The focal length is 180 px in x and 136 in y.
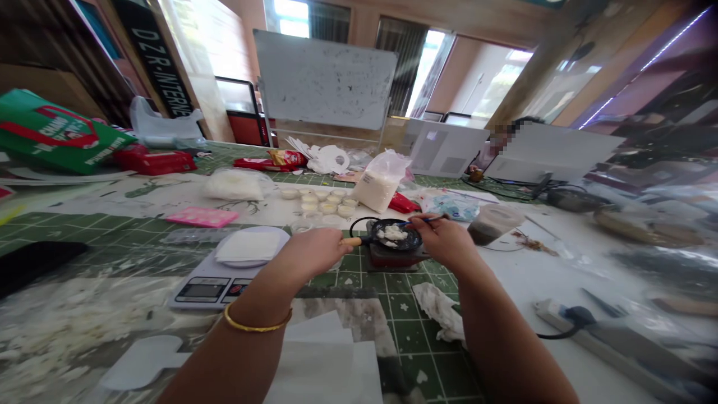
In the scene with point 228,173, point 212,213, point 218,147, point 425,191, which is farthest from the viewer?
point 218,147

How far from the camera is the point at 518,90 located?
182.7 cm

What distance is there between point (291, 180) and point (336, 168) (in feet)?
0.745

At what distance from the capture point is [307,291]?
0.311 m

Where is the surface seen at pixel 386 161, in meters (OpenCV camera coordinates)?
(0.071, -0.159, 0.506)

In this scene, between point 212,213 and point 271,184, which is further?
point 271,184

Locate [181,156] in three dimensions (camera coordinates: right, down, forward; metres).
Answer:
(-0.664, -0.229, 0.645)

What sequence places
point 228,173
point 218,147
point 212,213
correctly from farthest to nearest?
point 218,147 → point 228,173 → point 212,213

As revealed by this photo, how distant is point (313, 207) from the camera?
1.705ft

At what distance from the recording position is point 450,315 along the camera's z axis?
29.3cm

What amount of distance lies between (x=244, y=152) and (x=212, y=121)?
6.665ft

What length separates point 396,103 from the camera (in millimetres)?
2178

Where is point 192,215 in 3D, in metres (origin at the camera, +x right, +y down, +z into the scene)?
(-0.424, 0.039, 0.439)

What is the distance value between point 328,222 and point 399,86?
2.503 m

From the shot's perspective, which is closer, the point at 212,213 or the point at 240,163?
the point at 212,213

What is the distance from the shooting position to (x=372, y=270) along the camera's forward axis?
0.370 m

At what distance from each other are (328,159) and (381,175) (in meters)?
0.469

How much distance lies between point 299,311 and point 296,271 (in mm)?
184

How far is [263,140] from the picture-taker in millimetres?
2796

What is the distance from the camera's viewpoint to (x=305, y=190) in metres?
0.598

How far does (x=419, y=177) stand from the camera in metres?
0.929

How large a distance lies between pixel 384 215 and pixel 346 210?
130 mm

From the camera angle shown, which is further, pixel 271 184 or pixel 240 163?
pixel 240 163
